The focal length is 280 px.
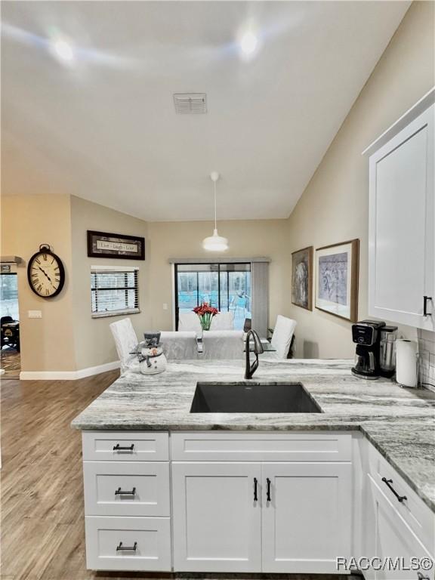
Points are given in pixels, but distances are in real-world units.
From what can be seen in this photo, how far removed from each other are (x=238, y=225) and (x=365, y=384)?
175 inches

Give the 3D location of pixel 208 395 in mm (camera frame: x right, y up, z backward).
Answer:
(-64, -712, -1879)

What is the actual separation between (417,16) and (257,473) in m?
2.80

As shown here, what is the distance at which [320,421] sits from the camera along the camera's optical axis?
1.34 meters

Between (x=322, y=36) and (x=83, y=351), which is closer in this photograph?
(x=322, y=36)

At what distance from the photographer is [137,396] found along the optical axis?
63.9 inches

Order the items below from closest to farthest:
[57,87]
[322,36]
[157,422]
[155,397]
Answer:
[157,422], [155,397], [322,36], [57,87]

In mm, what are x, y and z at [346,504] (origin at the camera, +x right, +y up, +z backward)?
(623, -1040, -1346)

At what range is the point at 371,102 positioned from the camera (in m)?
2.26

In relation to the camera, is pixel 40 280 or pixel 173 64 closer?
pixel 173 64

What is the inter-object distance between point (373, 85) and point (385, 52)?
0.69 feet

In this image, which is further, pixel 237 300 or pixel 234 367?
pixel 237 300

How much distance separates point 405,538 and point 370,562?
401 mm

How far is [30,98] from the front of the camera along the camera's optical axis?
2.58 meters

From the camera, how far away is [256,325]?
18.8 feet

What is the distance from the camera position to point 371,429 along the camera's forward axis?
1.28m

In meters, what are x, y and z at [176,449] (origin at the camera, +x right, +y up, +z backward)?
(-0.20, -0.78, -1.35)

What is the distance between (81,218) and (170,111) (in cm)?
247

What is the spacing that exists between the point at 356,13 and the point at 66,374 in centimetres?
522

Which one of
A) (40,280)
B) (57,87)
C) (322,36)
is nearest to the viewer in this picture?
(322,36)

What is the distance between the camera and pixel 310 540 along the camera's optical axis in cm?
137

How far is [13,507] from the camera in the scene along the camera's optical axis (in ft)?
6.55

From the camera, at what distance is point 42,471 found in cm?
236
